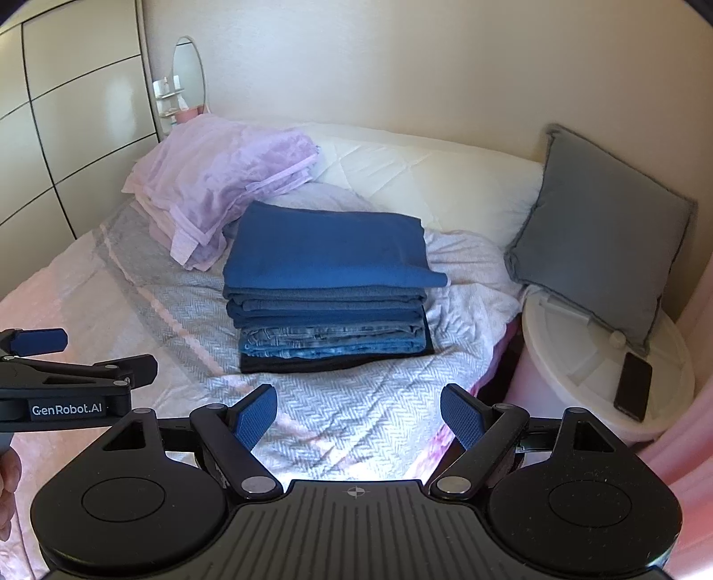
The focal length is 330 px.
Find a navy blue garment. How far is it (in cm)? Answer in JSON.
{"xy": [283, 246], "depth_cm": 50.2}
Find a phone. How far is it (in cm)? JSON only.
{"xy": [635, 381], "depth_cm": 48.0}
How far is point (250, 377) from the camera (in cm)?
55.3
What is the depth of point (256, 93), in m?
1.15
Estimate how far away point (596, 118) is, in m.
0.54
